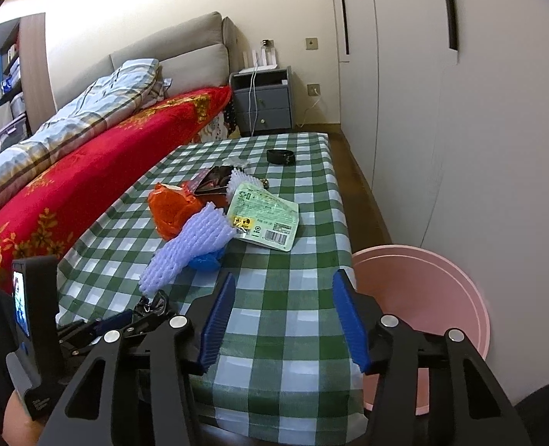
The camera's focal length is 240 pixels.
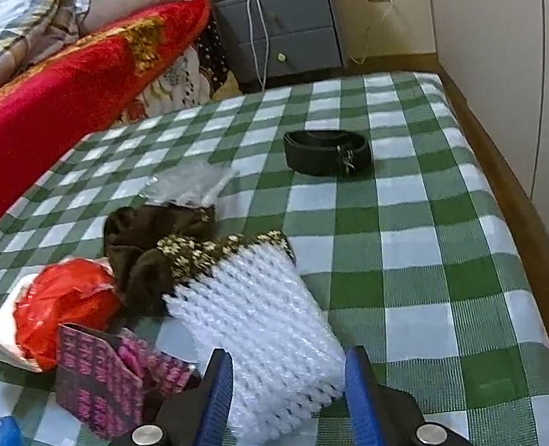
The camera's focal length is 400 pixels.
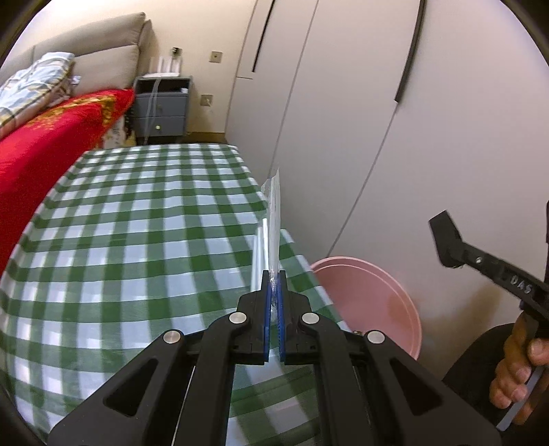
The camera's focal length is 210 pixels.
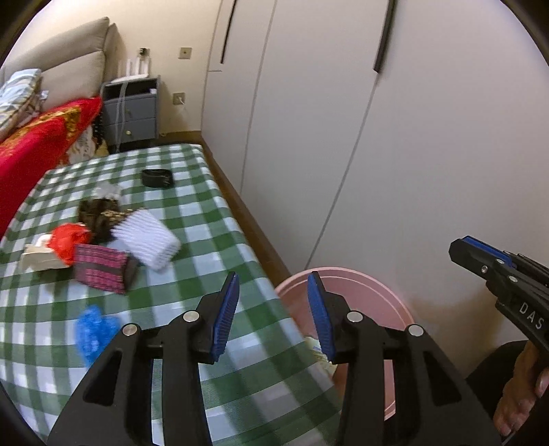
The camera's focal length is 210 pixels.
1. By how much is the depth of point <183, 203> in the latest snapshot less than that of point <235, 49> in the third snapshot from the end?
0.725 m
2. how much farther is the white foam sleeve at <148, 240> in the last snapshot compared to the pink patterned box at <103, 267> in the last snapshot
0.043 m
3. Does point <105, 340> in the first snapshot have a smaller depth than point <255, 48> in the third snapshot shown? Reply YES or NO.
YES
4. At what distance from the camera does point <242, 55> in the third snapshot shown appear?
1.096 m
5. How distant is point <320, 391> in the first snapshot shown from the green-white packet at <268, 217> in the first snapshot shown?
0.226 m
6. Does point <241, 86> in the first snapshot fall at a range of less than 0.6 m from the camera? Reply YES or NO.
NO
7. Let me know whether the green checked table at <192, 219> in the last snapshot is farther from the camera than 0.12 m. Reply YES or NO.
YES
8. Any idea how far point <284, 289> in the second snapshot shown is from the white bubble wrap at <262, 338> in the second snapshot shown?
0.026 m
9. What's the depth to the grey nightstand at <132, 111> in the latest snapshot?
0.807 m
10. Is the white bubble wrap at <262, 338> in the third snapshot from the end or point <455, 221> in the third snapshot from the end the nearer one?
the white bubble wrap at <262, 338> in the third snapshot from the end
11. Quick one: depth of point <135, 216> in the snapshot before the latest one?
0.286 m
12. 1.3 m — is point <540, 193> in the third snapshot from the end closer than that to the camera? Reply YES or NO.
YES
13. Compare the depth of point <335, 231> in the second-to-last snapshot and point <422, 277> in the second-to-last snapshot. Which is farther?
point <335, 231> in the second-to-last snapshot
